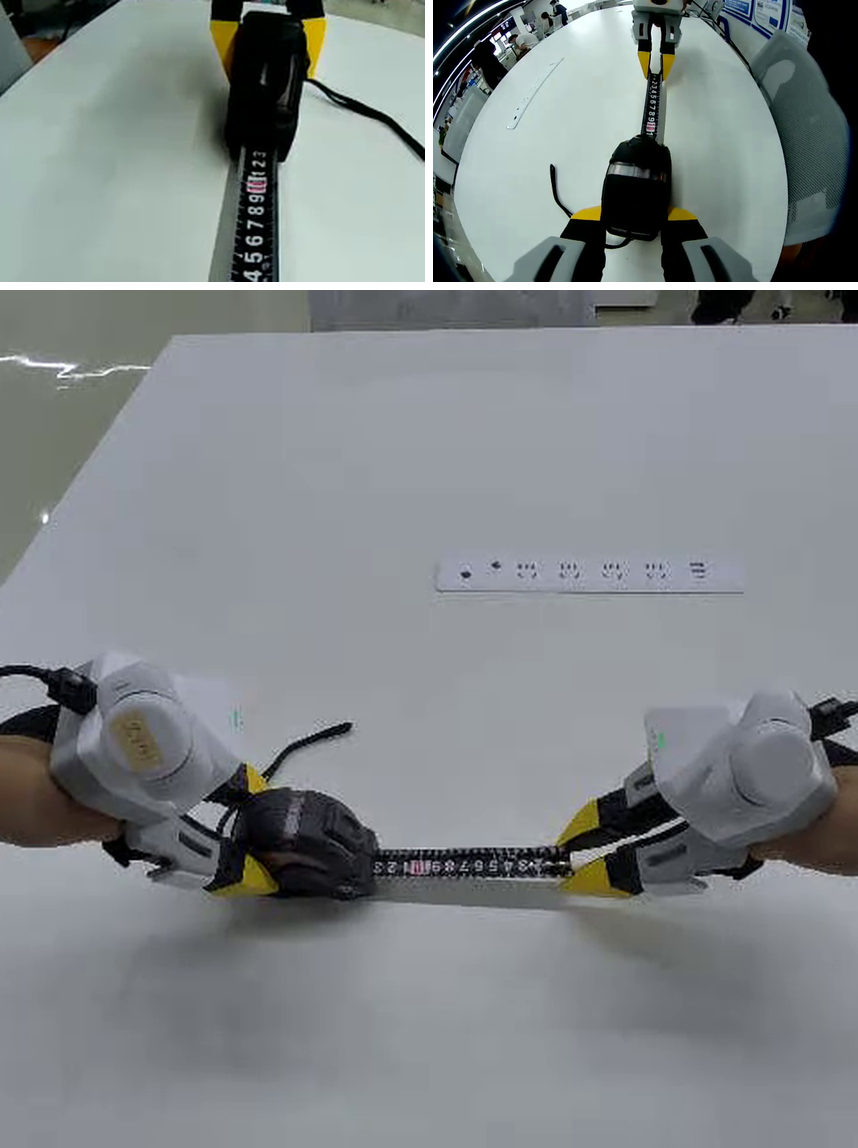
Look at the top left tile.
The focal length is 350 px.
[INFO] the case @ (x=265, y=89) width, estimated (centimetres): 4.6
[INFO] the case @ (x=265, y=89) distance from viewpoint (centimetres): 19.9
